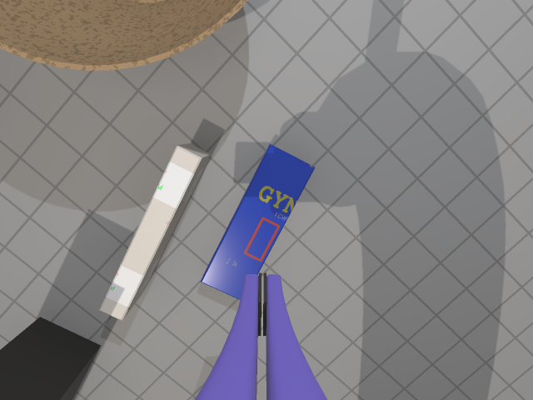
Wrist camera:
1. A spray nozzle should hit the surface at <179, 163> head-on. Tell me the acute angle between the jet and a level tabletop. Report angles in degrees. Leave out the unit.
90
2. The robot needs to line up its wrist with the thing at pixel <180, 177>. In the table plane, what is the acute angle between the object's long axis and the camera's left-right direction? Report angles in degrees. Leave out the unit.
62
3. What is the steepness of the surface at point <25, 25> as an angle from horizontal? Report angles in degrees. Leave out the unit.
59
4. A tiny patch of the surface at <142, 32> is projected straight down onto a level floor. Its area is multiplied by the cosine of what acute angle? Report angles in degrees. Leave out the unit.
56
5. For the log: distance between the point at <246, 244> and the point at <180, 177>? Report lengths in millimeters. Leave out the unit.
52
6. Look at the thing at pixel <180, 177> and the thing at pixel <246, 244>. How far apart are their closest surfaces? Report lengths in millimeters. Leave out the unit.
26
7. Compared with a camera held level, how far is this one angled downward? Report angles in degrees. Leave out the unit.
79
